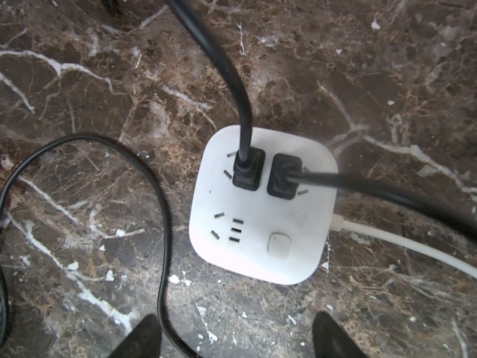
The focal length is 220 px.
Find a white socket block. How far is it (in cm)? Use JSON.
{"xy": [257, 234], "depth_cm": 15.8}
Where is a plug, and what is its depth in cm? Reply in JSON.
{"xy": [286, 164], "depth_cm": 14.8}
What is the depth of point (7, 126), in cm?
22.2
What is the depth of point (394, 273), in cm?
17.3
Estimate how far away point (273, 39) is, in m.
0.184
